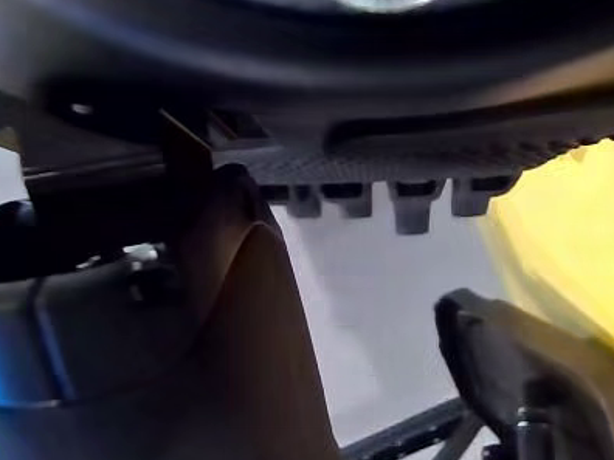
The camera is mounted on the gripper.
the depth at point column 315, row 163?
8.2 cm.

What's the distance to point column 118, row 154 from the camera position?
6.4 cm.

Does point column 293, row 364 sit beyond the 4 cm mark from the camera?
Yes.

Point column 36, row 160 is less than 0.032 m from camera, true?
No.

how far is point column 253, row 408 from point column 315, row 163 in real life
4.2 cm.

